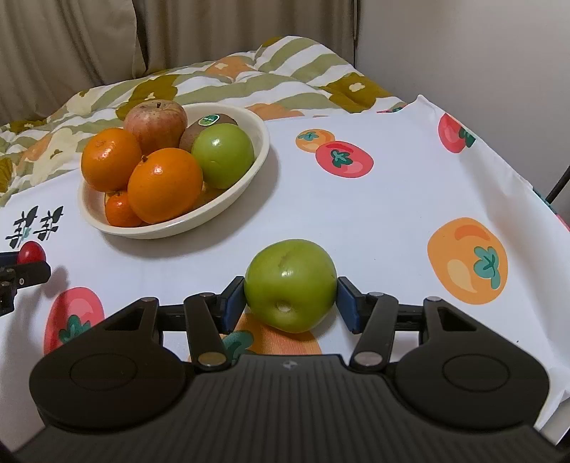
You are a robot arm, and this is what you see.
| 3D dist the white cloth seen at (374, 221) to the green apple seen at (290, 285) | 12.3cm |
| closer to viewer the green apple seen at (290, 285) vs the white cloth seen at (374, 221) | The green apple |
| 3D distance between the spot at (304, 260) and the spot at (385, 160) | 19.0cm |
| the spot at (385, 160) camera depth | 26.5cm |
| the spot at (429, 74) distance from viewpoint | 74.2cm |
| range to the spot at (251, 202) | 22.8cm |
| the spot at (403, 52) → the spot at (366, 258) length | 101.7cm |
